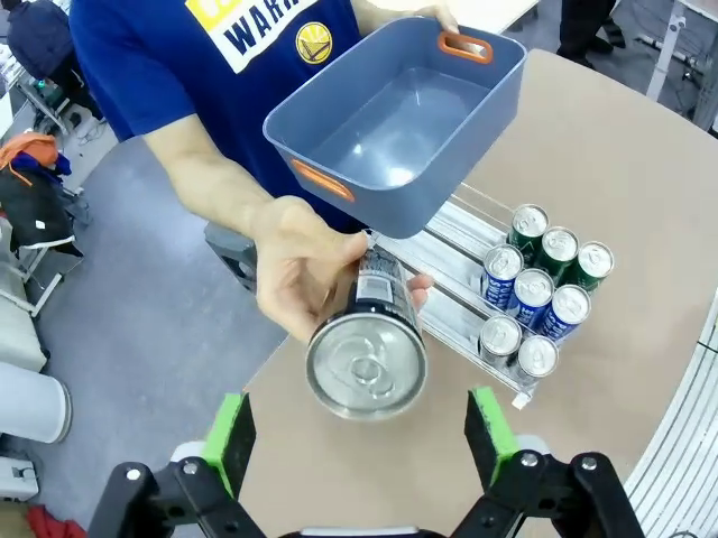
quick q: the spot at (668, 480) under 20 cm from the cam?
Answer:
No
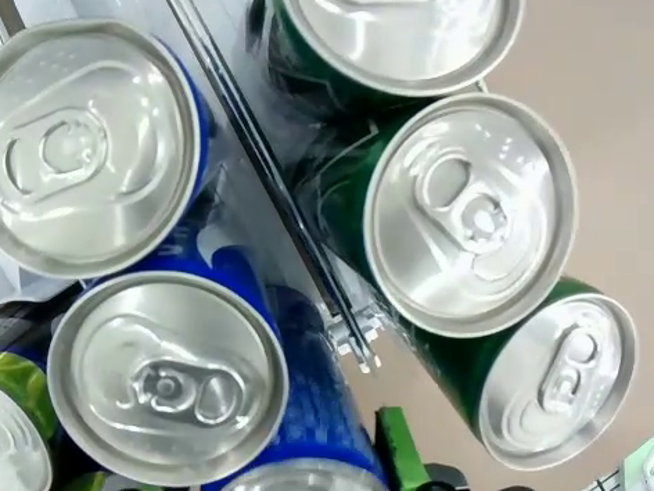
quick q: the spot at (100, 204) under 5 cm from the cam?
Answer:
No
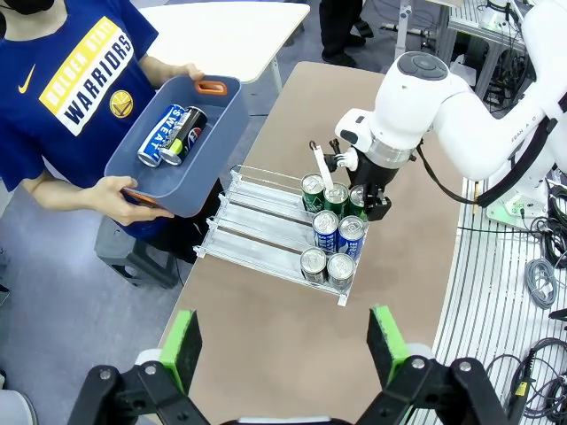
quick q: the spot at (361, 135) under 40 cm from the cam?
Answer:
No
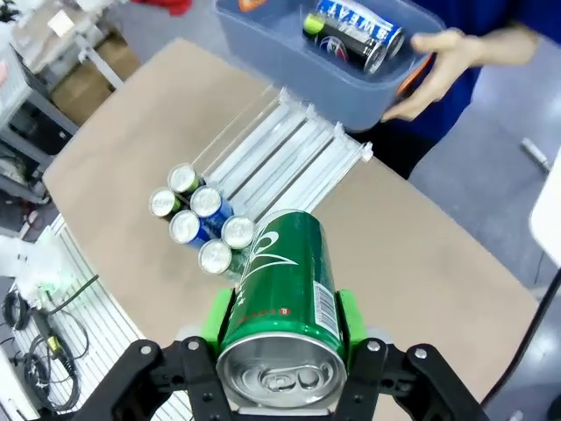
quick q: the spot at (39, 96) under 70 cm from the cam?
Answer:
No
